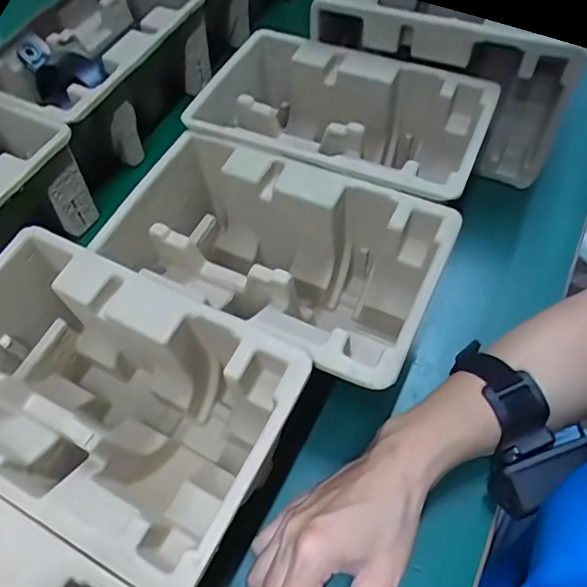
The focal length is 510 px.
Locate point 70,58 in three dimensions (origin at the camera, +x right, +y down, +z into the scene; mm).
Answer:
(-217, -229, 498)

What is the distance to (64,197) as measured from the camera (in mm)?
462

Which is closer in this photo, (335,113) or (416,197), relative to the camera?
(416,197)

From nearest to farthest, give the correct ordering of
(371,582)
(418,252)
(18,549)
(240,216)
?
(18,549)
(371,582)
(418,252)
(240,216)

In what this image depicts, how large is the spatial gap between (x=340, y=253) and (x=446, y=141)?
15.7 cm

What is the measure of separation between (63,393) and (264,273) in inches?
6.93

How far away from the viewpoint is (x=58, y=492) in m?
0.272

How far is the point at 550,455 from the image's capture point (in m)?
0.335

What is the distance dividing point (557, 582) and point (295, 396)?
15.2cm

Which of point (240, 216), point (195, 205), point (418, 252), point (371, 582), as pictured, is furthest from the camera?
point (195, 205)

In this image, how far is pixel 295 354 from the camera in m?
0.295

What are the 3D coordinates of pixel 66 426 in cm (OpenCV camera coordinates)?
(-12.9, 7.5, 29.1)

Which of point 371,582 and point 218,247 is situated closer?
point 371,582

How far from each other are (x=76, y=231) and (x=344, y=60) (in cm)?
29.5

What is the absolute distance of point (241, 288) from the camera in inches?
14.10

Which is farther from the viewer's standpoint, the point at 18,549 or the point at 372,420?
the point at 372,420

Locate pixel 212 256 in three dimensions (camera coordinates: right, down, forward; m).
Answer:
(-0.070, -0.032, 0.443)

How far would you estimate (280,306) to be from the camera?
343 millimetres

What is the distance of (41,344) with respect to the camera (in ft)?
1.206

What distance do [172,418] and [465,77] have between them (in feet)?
1.160

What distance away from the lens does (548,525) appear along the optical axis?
0.267m

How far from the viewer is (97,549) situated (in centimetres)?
25.5

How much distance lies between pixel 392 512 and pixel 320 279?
0.604ft
